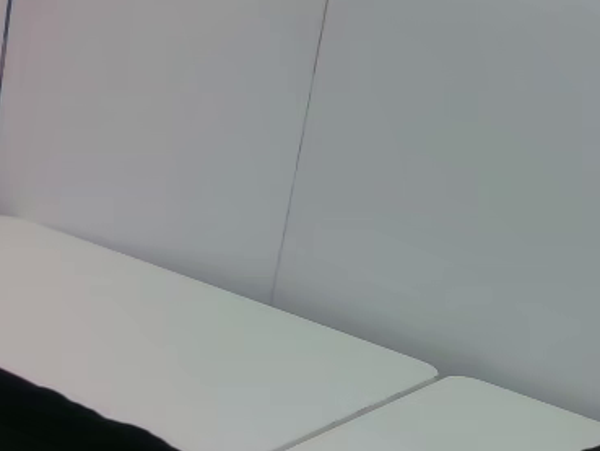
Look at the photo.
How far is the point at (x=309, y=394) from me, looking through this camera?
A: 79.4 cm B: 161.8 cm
A
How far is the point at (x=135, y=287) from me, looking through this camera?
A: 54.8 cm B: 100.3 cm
B
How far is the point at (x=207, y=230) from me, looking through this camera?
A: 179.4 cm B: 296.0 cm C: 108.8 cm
C
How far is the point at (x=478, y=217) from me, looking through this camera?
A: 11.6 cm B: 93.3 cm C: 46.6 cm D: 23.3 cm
B
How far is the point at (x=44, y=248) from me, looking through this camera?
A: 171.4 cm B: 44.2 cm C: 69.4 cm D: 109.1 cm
D
